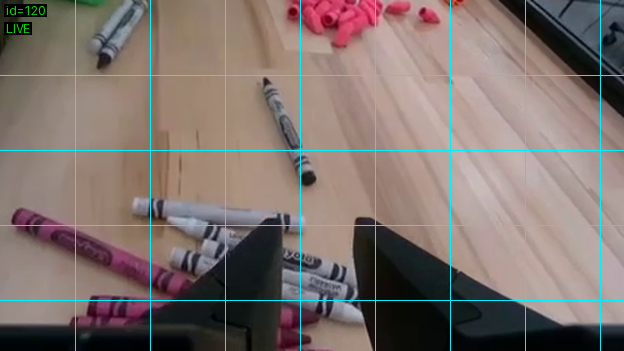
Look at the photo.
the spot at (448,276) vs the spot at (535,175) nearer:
the spot at (448,276)
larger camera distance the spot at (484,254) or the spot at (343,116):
the spot at (343,116)
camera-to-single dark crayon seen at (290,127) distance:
0.26 m
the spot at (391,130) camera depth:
0.30 m
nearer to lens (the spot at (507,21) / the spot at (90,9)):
the spot at (90,9)
